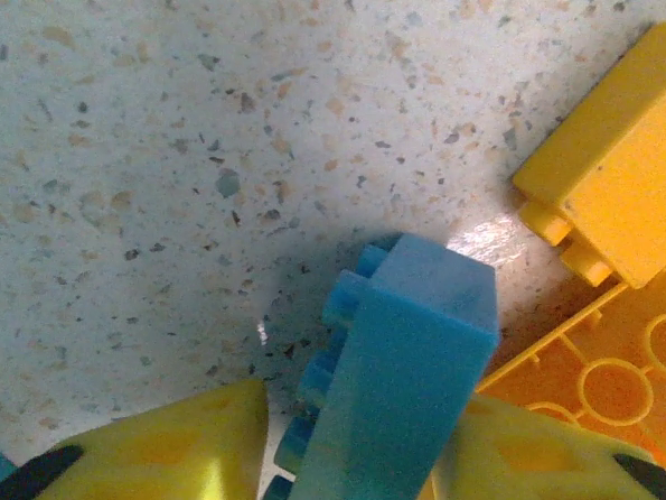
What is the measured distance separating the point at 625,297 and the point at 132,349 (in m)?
0.103

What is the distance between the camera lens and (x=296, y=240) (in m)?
0.085

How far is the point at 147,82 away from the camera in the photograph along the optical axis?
69 millimetres

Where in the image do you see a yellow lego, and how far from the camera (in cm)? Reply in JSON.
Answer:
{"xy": [615, 179], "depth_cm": 7.4}

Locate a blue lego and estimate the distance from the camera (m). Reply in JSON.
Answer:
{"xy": [413, 359], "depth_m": 0.069}

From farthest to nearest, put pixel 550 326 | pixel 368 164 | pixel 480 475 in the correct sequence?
pixel 550 326 > pixel 368 164 > pixel 480 475

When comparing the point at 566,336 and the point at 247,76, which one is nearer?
the point at 247,76

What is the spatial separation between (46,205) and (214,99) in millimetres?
34

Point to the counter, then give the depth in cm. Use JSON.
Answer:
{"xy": [206, 146], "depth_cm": 7.5}

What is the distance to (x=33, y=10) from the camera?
0.063m

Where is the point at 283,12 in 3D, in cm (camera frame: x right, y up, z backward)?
(-0.8, 3.7, -6.8)

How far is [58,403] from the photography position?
0.091m

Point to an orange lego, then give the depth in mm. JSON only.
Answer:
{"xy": [609, 381], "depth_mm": 85}

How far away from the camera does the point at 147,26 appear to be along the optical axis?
0.217ft

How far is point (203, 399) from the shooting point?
0.263 ft

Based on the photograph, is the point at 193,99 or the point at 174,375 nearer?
the point at 193,99

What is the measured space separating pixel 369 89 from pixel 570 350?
2.65 inches

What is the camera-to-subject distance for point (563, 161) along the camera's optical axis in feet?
0.256

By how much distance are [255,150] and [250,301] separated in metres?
0.031

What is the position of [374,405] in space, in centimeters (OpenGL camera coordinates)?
(0.7, -2.6, -7.3)

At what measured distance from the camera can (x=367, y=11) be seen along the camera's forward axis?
0.070 m
